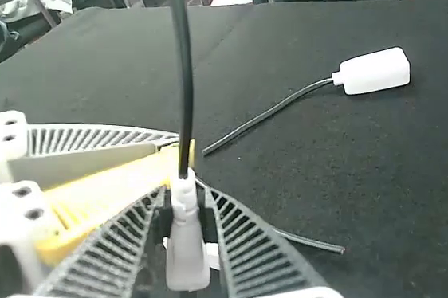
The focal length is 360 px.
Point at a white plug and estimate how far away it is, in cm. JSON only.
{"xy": [375, 72], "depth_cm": 29.6}
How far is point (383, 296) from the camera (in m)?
0.20
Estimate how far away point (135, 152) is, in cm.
15.0
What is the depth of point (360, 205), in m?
0.24
